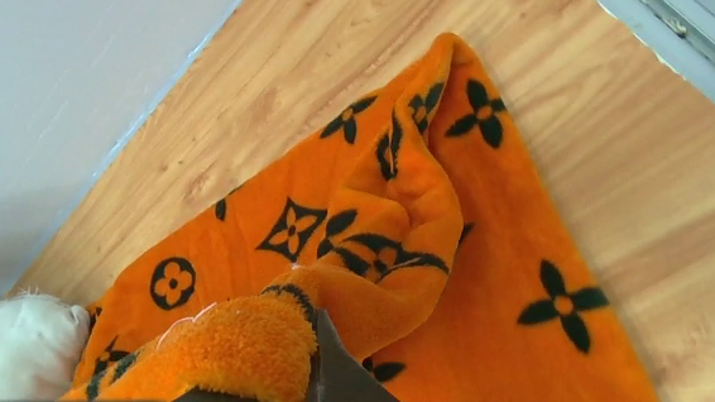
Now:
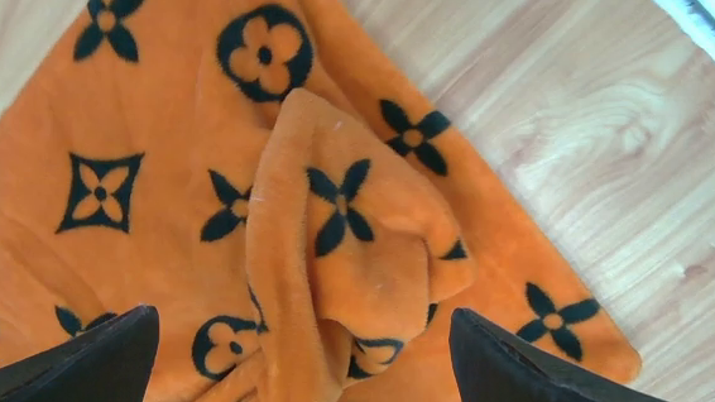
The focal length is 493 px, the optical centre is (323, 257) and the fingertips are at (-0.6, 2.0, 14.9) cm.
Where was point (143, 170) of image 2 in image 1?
[324, 221]
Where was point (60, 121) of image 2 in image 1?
[292, 174]
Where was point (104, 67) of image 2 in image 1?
[333, 144]
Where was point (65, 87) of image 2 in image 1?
[305, 152]
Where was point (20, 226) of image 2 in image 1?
[241, 237]
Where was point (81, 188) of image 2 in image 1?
[283, 224]
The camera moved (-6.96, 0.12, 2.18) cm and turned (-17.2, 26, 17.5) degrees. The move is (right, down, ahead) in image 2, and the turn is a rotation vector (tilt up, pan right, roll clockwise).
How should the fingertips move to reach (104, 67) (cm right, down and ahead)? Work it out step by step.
Match in image 1: (333, 144)
Lens distortion: small
With the camera's turn undone = (333, 144) rotated by (17.2, -26, -17.5) degrees = (7, -13)
Parallax in x = 7 − 104 = -97 px
Pixels from centre = 7 − 323 = -316 px
Depth = (focal length × move right − pixels from centre × move ahead) / parallax = (493 × (-6.96) − (-316) × 2.18) / (-97) = (-3431.28 − (-688.88)) / (-97) = -2742.4 / (-97) = 28.3 cm
Right of the camera ≈ -12.7 cm
Down from the camera ≈ -11.0 cm
From the fingertips = (right, down, depth) − fingertips = (-12.7, -11.0, 28.3) − (-0.6, 2.0, 14.9) = (-12.1, -13.0, 13.4) cm
Would the fingertips close on that exact spot? no
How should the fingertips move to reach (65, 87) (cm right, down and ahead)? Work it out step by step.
Match in image 1: (305, 152)
Lens distortion: small
With the camera's turn undone = (305, 152) rotated by (17.2, -26, -17.5) degrees = (-28, 4)
Parallax in x = -28 − 65 = -93 px
Pixels from centre = -28 − 323 = -351 px
Depth = (focal length × move right − pixels from centre × move ahead) / parallax = (493 × (-6.96) − (-351) × 2.18) / (-93) = (-3431.28 − (-765.18)) / (-93) = -2666.1 / (-93) = 28.7 cm
Right of the camera ≈ -15.3 cm
Down from the camera ≈ -9.9 cm
From the fingertips = (right, down, depth) − fingertips = (-15.3, -9.9, 28.7) − (-0.6, 2.0, 14.9) = (-14.7, -11.9, 13.8) cm
Would the fingertips close on that exact spot? no
